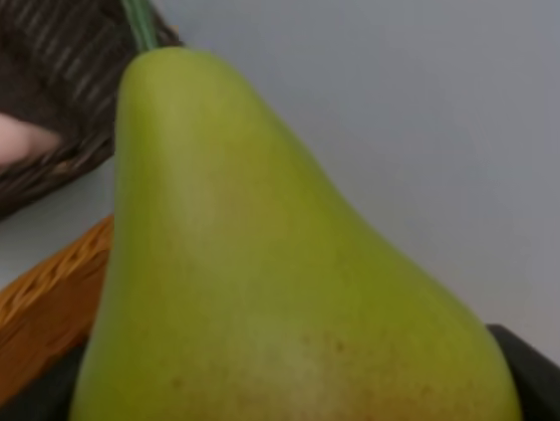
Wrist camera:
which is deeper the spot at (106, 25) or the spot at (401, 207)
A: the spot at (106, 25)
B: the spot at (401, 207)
A
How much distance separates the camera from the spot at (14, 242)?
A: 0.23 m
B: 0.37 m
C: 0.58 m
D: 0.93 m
B
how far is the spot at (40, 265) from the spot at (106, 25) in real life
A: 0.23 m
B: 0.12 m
A
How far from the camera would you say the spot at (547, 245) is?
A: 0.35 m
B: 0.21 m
A
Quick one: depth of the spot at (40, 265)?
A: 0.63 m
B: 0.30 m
B
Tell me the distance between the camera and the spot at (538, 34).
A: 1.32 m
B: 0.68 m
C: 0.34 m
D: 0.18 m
C
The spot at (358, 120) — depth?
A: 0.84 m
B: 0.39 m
B
